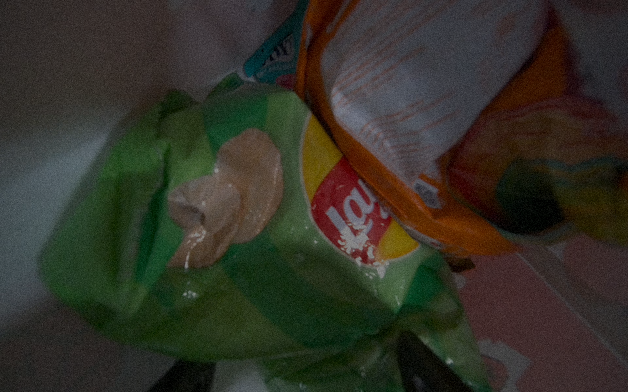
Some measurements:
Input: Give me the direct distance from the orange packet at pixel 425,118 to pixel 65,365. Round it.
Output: 0.15 metres
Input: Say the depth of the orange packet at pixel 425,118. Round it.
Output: 0.07 metres
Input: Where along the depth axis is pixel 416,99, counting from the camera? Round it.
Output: 0.06 metres
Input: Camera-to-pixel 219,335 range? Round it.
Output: 0.07 metres
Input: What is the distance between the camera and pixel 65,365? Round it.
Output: 0.08 metres
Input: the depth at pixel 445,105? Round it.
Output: 0.06 metres
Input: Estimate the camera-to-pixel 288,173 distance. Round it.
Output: 0.08 metres
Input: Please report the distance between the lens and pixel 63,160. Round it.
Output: 0.07 metres
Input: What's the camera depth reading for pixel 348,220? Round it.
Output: 0.08 metres
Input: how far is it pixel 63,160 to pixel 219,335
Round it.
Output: 0.07 metres
